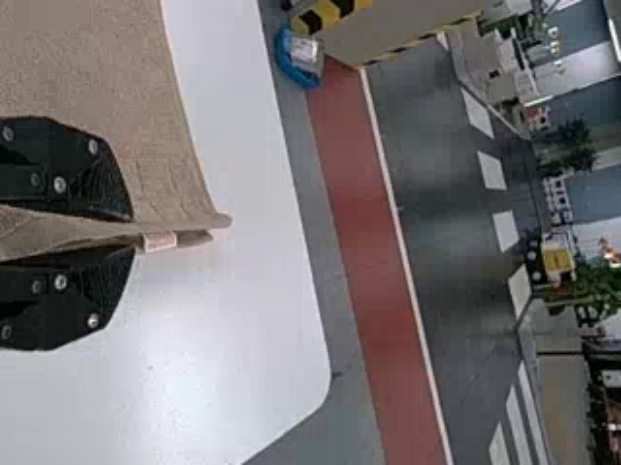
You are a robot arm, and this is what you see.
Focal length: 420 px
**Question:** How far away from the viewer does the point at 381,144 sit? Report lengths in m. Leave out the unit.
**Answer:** 3.09

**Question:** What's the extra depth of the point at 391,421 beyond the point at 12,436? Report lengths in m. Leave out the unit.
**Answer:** 2.14

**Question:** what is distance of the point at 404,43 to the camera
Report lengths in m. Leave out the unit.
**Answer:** 2.69

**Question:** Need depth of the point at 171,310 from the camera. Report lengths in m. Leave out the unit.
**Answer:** 0.30

